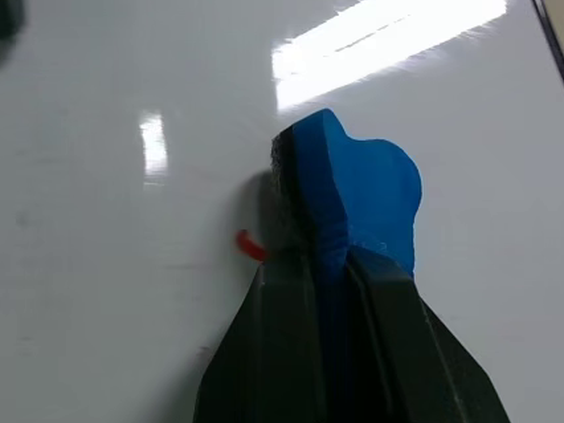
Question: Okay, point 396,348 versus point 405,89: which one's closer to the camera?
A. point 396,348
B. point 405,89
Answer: A

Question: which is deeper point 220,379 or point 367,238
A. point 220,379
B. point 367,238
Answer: B

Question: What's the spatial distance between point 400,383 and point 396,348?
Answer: 0.005 m

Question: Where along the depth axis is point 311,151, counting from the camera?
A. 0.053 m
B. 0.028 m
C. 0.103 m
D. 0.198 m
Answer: C

